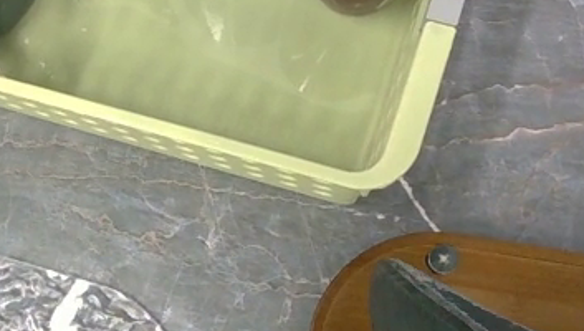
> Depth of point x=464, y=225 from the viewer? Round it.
Somewhere near 33 cm.
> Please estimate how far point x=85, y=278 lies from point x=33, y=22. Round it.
Just about 13 cm.
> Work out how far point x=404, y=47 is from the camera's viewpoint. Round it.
33 cm.
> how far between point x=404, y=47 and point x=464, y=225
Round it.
Straight line: 8 cm.
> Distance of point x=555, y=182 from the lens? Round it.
About 33 cm from the camera.
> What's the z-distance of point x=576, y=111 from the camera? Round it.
It's about 34 cm away.
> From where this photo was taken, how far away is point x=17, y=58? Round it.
Roughly 35 cm from the viewpoint.
